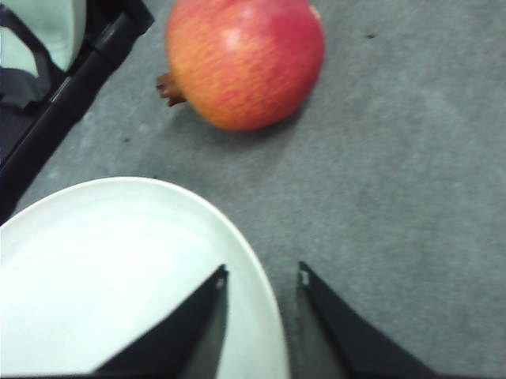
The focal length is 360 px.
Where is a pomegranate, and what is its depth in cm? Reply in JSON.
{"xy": [245, 57], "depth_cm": 15.6}
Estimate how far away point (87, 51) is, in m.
0.262
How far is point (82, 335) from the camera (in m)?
0.183
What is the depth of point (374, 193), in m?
0.173
